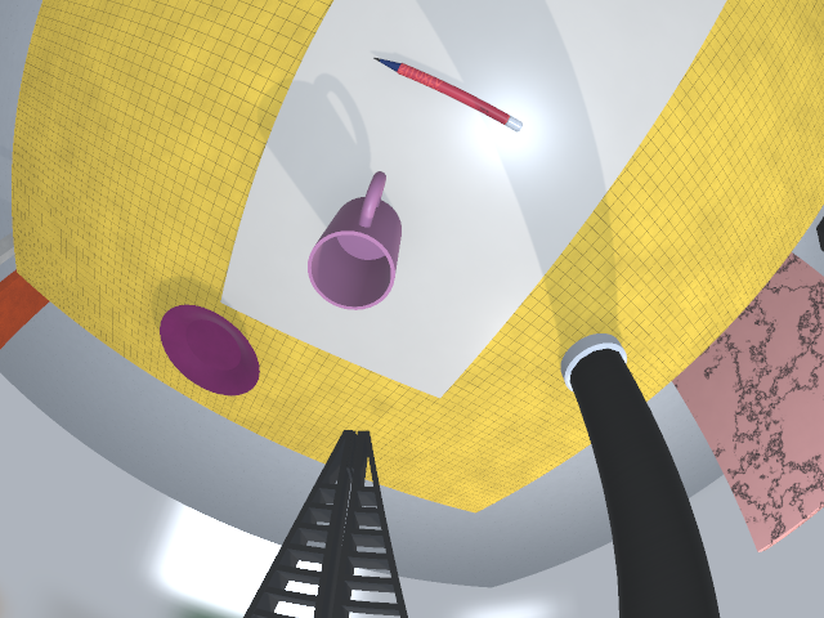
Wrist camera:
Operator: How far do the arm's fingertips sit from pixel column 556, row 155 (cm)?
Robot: 29.7 centimetres
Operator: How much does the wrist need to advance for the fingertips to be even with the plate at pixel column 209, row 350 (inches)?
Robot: 9.9 inches
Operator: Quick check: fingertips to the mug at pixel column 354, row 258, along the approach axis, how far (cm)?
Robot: 24.6 centimetres
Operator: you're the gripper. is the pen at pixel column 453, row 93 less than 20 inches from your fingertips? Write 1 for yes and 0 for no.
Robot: 1
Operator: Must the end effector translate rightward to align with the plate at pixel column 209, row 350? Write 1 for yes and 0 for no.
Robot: 0
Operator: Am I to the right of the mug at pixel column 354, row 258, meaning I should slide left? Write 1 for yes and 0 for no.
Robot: 1
